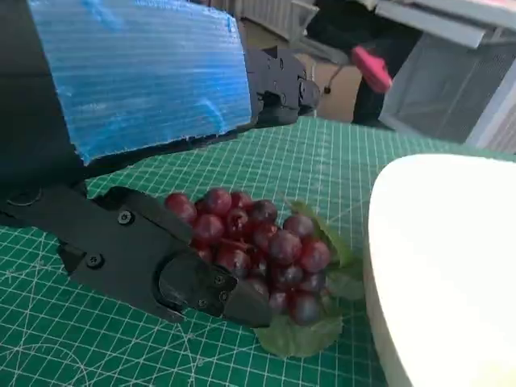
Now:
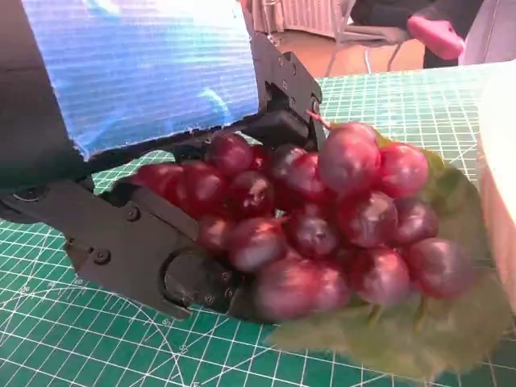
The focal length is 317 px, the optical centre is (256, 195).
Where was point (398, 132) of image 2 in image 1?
[326, 176]
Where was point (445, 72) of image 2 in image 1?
[364, 131]
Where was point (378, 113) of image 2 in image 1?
[314, 156]
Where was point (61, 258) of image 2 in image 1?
hidden
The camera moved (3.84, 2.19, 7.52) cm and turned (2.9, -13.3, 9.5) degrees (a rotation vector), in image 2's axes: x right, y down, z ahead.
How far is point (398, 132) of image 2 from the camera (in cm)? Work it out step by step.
In image 1: (326, 176)
Lens distortion: small
Corrected for the turn = (326, 176) rotated by (-2.9, 13.3, -9.5) degrees = (405, 173)
Disparity in y = 173 - 132 = 41 px
Pixels from centre = 173 - 195 = -22 px
Depth = (focal length * move down - pixels from centre * move ahead) / disparity = (317 * 2.19 - (-22) * 7.52) / 41 = (694.23 - (-165.44)) / 41 = 859.67 / 41 = 21.0 cm
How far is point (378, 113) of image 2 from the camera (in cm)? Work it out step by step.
In image 1: (314, 156)
Lens distortion: small
Corrected for the turn = (314, 156) rotated by (-2.9, 13.3, -9.5) degrees = (387, 154)
Disparity in y = 154 - 113 = 41 px
Pixels from centre = 154 - 195 = -41 px
Depth = (focal length * move down - pixels from centre * move ahead) / disparity = (317 * 2.19 - (-41) * 7.52) / 41 = (694.23 - (-308.32)) / 41 = 1002.55 / 41 = 24.5 cm
